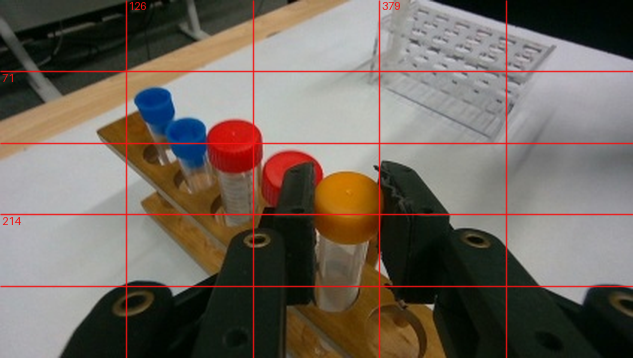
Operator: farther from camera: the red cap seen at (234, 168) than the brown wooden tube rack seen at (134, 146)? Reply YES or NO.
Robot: NO
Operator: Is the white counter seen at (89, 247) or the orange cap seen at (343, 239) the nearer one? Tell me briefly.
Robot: It looks like the orange cap is nearer.
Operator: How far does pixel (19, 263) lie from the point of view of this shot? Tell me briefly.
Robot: I'd say 224mm.
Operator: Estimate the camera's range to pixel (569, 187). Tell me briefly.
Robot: 285mm.
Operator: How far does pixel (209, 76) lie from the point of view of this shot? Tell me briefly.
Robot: 385mm or so.
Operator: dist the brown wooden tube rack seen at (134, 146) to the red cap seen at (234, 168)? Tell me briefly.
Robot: roughly 94mm
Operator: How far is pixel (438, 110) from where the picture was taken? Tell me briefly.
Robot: I'd estimate 346mm.
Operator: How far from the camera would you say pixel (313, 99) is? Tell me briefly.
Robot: The camera is 362mm from pixel (313, 99).
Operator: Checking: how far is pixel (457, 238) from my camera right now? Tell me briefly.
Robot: I'd say 70mm.
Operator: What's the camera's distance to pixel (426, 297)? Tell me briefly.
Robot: It's about 79mm away.
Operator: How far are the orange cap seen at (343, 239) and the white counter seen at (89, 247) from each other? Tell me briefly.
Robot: Estimated: 231mm.
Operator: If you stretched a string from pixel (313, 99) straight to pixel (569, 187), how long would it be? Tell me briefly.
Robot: Somewhere around 258mm.
